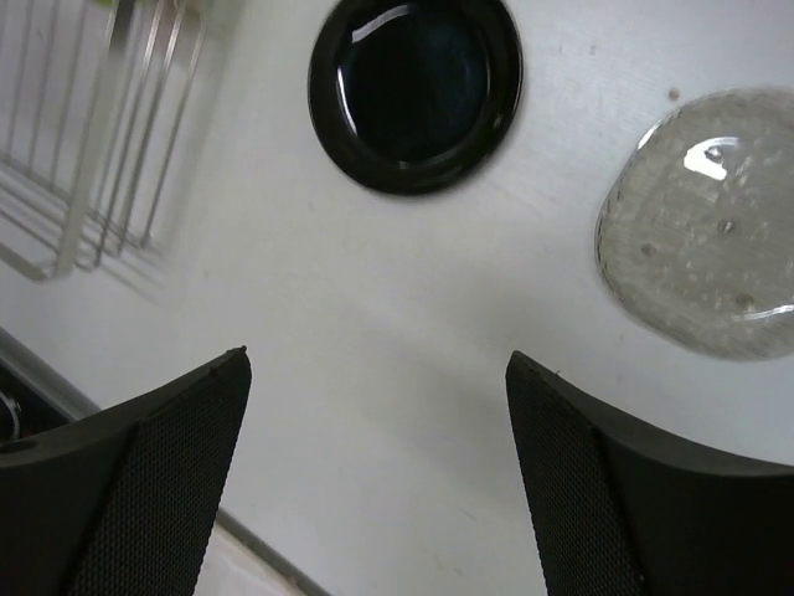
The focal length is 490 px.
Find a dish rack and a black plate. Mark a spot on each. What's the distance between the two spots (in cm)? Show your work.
Dish rack: pixel (97, 73), depth ~ 43.2 cm
Black plate: pixel (414, 80), depth ~ 33.1 cm
Offset across the image ~ 28.7 cm
Depth offset = 43.2 - 33.1 = 10.1 cm
Total distance = sqrt(offset across the image**2 + depth offset**2) = sqrt(28.7**2 + 10.1**2) = 30.4 cm
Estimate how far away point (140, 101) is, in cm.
42.2
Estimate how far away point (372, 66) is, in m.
0.34
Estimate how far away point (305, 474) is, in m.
0.43
